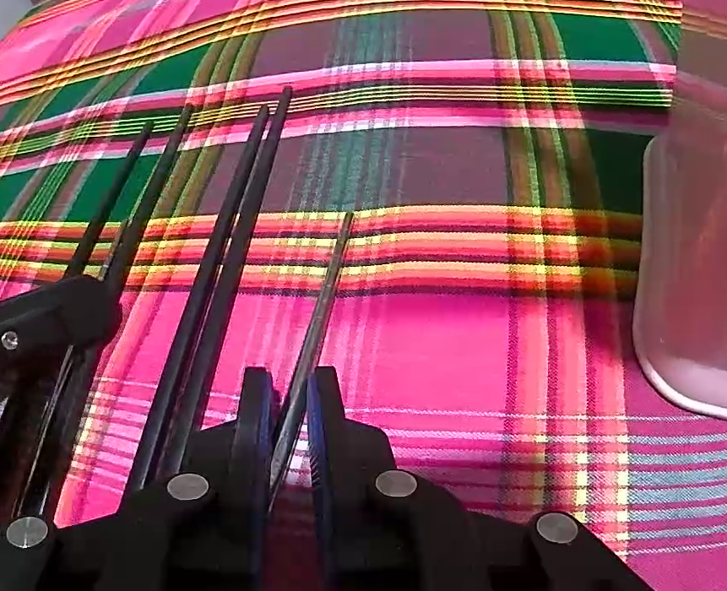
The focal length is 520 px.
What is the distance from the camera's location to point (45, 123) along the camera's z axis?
0.772ft

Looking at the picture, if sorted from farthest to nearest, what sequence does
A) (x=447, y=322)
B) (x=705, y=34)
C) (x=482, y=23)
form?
(x=482, y=23)
(x=447, y=322)
(x=705, y=34)

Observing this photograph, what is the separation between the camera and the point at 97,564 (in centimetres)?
6.2

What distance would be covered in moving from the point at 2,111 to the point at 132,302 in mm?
226

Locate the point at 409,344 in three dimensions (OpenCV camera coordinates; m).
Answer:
(0.012, 0.012, 0.130)

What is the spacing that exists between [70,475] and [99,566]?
7.7 centimetres

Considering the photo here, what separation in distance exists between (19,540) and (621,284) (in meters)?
0.144

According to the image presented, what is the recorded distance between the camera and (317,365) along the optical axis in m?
0.131

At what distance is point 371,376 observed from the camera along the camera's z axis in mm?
127

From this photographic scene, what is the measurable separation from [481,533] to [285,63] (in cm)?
19.8

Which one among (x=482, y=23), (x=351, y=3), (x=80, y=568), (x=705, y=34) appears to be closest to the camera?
(x=80, y=568)

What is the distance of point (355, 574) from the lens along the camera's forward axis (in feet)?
0.226

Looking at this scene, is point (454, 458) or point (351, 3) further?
point (351, 3)

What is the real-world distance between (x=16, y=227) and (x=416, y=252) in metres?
0.172

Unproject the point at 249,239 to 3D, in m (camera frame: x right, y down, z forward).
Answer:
(-0.035, -0.017, 0.159)

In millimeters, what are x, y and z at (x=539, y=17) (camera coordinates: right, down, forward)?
(82, -119, 197)

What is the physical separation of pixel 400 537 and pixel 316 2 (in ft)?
0.794

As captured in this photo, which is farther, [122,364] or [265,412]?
[122,364]

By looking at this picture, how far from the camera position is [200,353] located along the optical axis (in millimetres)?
139

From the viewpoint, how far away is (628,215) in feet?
0.459

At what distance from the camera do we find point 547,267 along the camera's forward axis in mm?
135

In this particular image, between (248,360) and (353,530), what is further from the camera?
(248,360)

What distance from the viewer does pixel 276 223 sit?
161 millimetres
